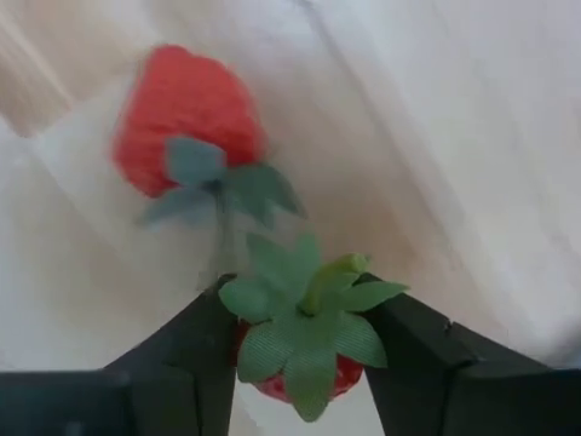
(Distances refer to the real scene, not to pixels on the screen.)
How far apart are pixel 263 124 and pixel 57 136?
0.053 metres

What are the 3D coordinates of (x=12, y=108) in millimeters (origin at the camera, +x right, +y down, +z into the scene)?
(-69, -27, 92)

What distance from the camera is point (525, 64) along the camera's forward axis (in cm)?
11.3

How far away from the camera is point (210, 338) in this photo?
68mm

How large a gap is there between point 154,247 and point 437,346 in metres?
0.074

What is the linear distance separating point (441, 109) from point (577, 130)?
43 millimetres

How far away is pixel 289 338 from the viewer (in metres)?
0.081

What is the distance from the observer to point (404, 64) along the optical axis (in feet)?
0.352

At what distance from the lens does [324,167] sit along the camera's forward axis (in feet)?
0.357

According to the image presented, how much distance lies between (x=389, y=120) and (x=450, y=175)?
0.024 meters

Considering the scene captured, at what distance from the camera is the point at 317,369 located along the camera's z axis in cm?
7.9

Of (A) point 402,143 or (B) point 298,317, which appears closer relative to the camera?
(B) point 298,317

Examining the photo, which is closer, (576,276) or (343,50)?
(343,50)

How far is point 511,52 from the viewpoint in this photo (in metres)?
0.112

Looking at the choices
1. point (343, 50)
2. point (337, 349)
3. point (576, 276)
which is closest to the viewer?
point (337, 349)

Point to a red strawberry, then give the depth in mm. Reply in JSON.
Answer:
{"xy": [304, 353], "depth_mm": 80}

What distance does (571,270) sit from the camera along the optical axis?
5.09 inches

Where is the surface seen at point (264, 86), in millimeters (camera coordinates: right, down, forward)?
(-7, -34, 102)
